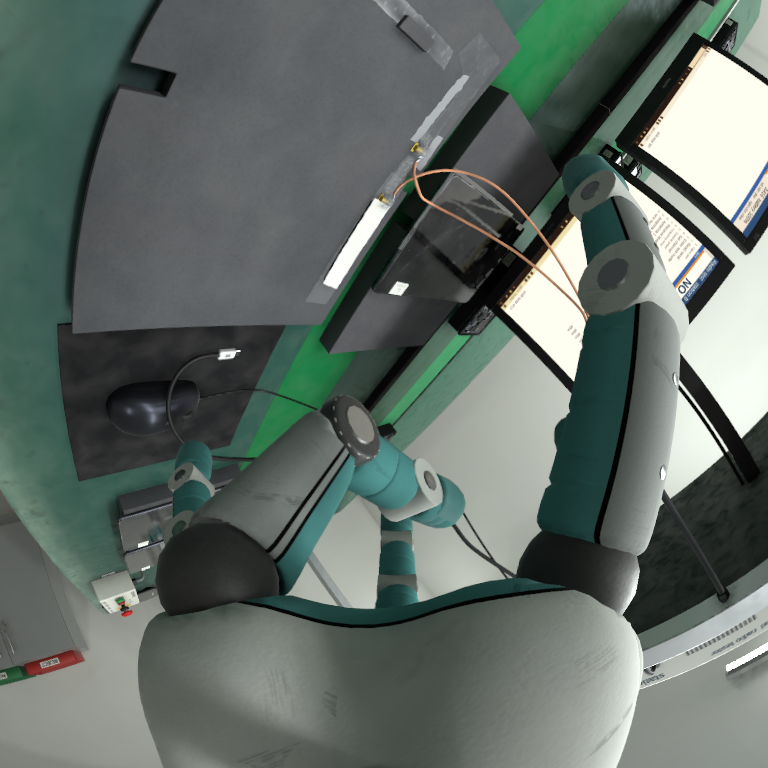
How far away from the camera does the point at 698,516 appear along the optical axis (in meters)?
0.424

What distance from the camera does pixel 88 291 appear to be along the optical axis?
0.176m

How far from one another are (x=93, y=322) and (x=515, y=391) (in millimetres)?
2187

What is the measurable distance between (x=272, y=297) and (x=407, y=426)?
0.918 meters

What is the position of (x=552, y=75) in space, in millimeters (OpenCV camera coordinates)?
(206, -377, 278)

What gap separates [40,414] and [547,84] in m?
0.673

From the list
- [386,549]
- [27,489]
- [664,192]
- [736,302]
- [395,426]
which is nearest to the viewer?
[386,549]

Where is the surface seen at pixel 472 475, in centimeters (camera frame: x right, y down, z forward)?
(62.5, 64.6, 237.8)

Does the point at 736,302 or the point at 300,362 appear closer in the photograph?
the point at 300,362

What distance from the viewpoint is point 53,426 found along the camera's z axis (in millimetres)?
250

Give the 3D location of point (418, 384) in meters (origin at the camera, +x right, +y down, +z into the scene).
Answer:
(0.087, 0.001, 0.889)

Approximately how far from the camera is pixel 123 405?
281mm

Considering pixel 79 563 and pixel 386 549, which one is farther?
pixel 79 563

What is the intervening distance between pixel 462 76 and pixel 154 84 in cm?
23.6

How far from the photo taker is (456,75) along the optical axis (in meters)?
0.209

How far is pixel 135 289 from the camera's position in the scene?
205 millimetres

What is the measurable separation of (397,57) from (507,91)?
0.186 m

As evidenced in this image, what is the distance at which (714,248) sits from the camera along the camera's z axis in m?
0.319

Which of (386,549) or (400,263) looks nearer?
(386,549)

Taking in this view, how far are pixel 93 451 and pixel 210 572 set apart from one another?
16.96 inches

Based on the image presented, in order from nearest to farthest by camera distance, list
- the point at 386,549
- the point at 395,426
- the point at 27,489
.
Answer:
the point at 386,549, the point at 27,489, the point at 395,426

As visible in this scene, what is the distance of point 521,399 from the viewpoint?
6.878 ft

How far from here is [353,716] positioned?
0.082ft
